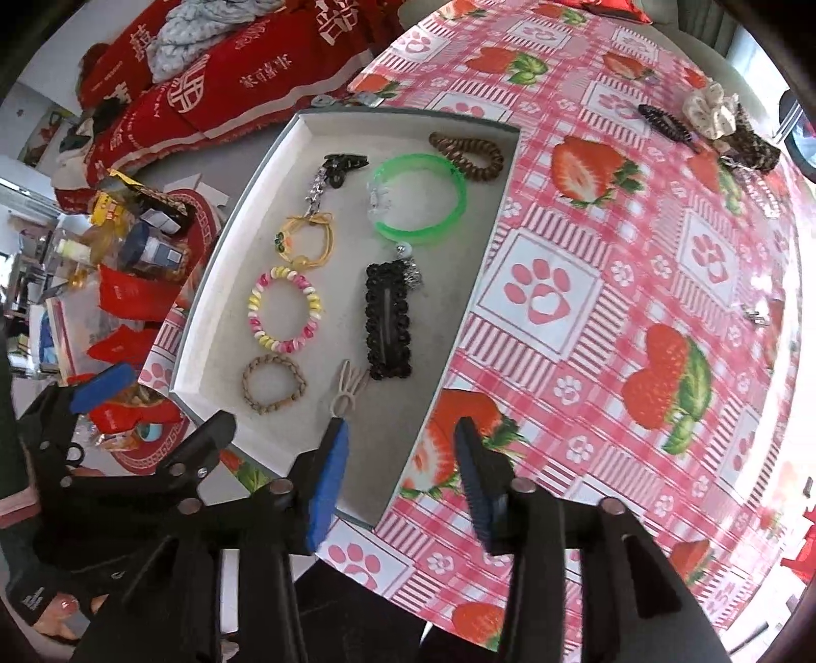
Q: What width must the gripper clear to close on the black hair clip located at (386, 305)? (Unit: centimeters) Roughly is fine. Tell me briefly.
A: Roughly 3 cm.
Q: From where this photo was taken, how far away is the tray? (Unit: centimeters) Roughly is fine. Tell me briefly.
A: Roughly 20 cm.
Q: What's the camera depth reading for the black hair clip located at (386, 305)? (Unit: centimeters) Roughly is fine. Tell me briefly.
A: Roughly 21 cm.
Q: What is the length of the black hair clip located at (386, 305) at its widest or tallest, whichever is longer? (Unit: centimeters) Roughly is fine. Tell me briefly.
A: around 8 cm
